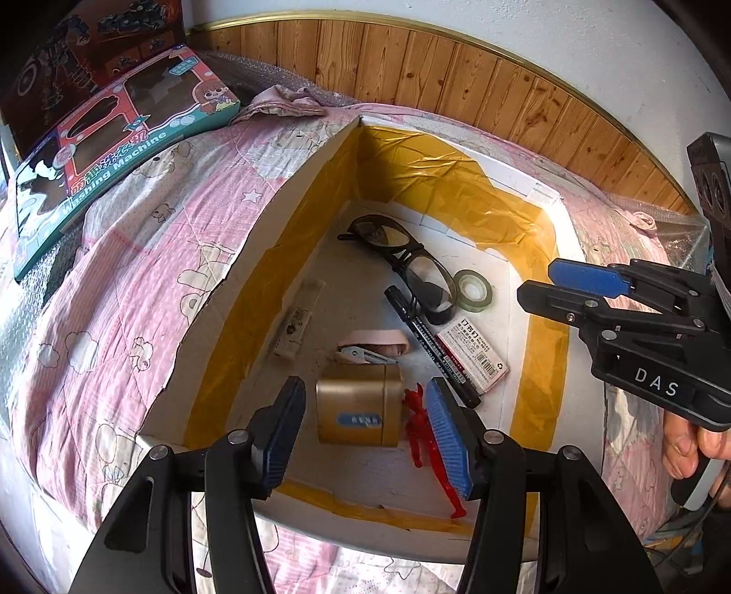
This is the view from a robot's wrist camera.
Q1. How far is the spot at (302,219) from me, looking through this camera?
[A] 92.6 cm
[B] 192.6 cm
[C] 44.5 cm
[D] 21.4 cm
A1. D

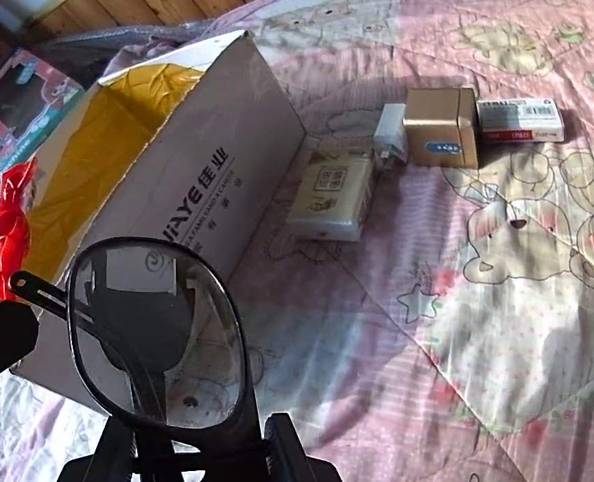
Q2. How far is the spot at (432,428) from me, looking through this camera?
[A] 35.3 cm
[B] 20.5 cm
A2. B

